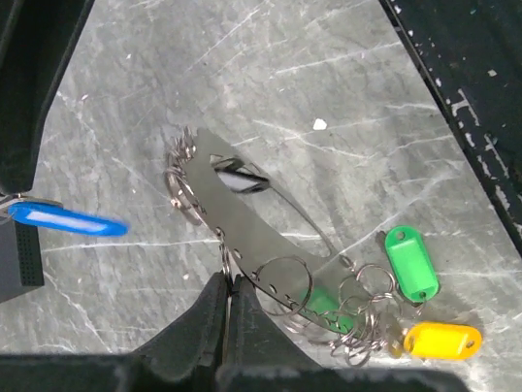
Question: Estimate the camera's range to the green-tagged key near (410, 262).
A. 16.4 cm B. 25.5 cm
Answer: B

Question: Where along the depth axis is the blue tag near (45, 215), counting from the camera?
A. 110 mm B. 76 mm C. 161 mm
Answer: C

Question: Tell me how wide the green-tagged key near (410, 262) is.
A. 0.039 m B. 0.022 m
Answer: B

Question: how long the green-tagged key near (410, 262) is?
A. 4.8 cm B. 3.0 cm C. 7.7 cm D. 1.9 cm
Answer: A

